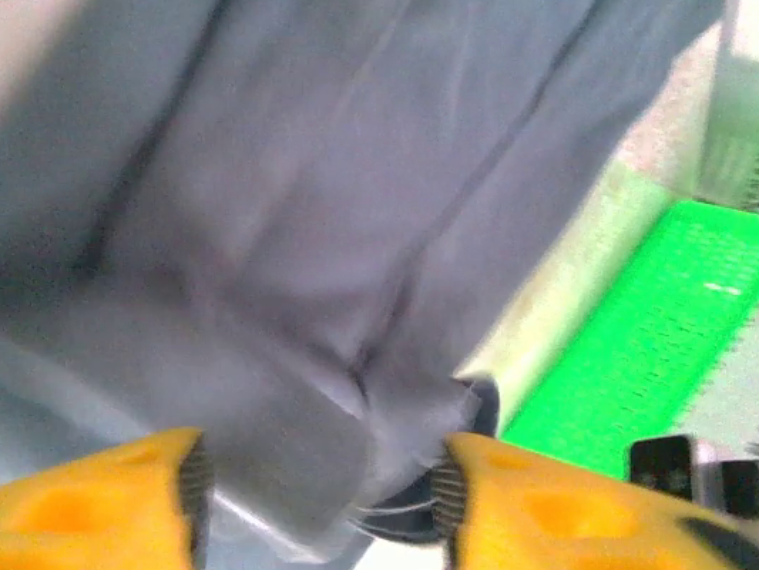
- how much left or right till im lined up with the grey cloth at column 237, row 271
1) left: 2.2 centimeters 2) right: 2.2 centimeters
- 1
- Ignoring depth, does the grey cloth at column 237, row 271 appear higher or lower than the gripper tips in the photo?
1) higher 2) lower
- 1
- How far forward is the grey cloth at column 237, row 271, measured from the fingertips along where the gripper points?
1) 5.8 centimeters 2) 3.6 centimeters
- 1
